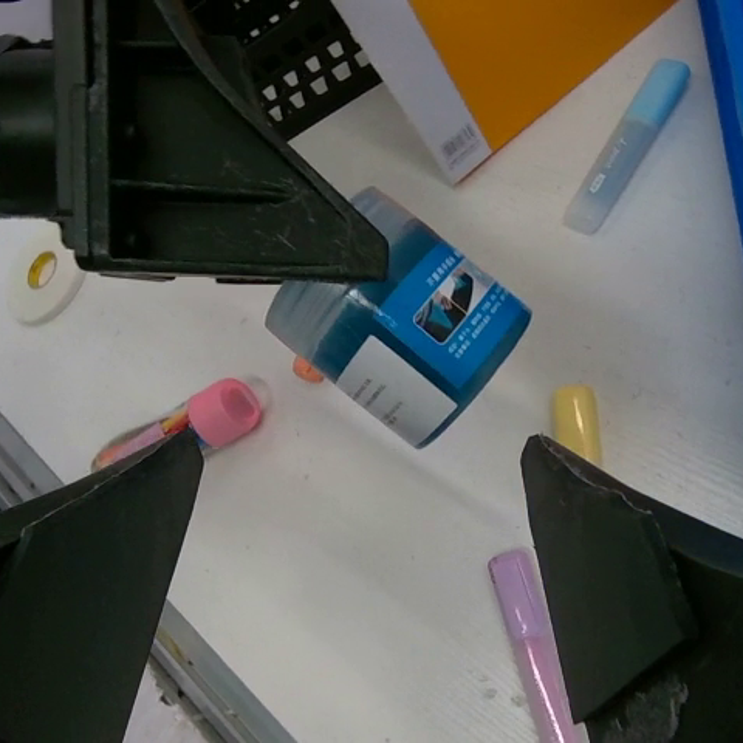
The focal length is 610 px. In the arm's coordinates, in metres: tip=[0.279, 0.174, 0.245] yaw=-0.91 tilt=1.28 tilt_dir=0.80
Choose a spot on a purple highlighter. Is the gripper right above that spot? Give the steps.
Purple highlighter: pixel (514, 579)
Spot straight below the gripper: (546, 541)
Offset right in the picture ~ -0.015 m
Offset up in the picture ~ -0.021 m
Picture right, in the arm's axes = (cos(yaw), sin(yaw)) = (cos(-0.91), sin(-0.91)) = (0.614, -0.790)
Picture up, in the arm's axes = (-sin(yaw), cos(yaw)) = (0.790, 0.614)
Move = offset right * picture right + offset up * picture up = -0.015 * (0.614, -0.790) + (-0.021) * (0.790, 0.614) = (-0.026, -0.001) m
Goal = tip + move = (0.279, 0.174) + (-0.026, -0.001) = (0.253, 0.173) m
Length of the move = sqrt((-0.026)**2 + (-0.001)**2) = 0.026 m
Lined up (within 0.02 m)? 0.026 >= 0.02, so no
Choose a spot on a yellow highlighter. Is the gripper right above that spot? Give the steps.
Yellow highlighter: pixel (573, 409)
Spot straight below the gripper: (546, 541)
Offset right in the picture ~ 0.025 m
Offset up in the picture ~ 0.068 m
Picture right, in the arm's axes = (cos(yaw), sin(yaw)) = (cos(-0.91), sin(-0.91)) = (0.614, -0.790)
Picture up, in the arm's axes = (-sin(yaw), cos(yaw)) = (0.790, 0.614)
Move = offset right * picture right + offset up * picture up = 0.025 * (0.614, -0.790) + 0.068 * (0.790, 0.614) = (0.069, 0.022) m
Goal = tip + move = (0.279, 0.174) + (0.069, 0.022) = (0.348, 0.196) m
Length of the move = sqrt(0.069**2 + 0.022**2) = 0.072 m
Lined up (within 0.02 m)? 0.072 >= 0.02, so no
